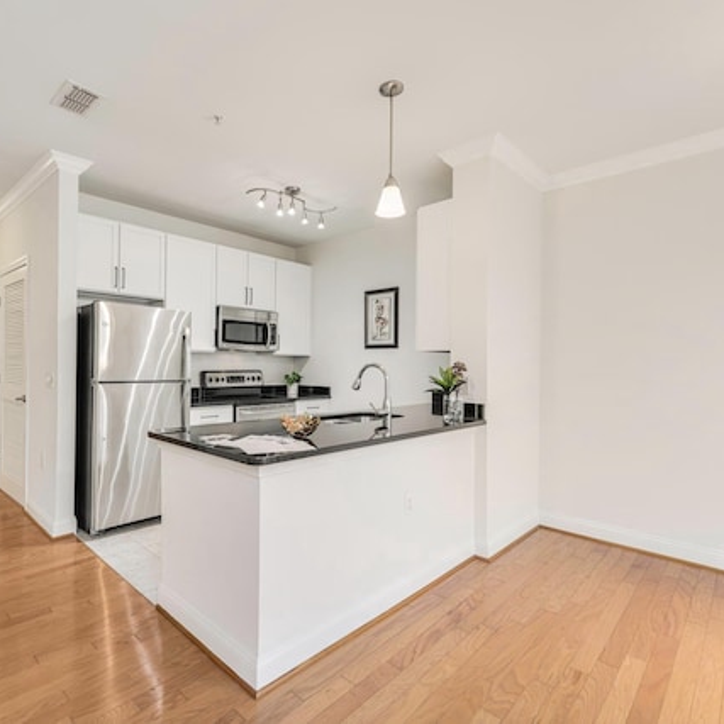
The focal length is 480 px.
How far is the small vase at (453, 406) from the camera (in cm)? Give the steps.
Endpoints: (454, 391), (453, 425)
True size ≈ 20.9 cm
Apparent size = √((454 − 453)² + (425 − 391)²) = 34 px
Distance from the camera = focal length × true size ÷ apparent size = 480 × 20.9 ÷ 34 = 295.1 cm
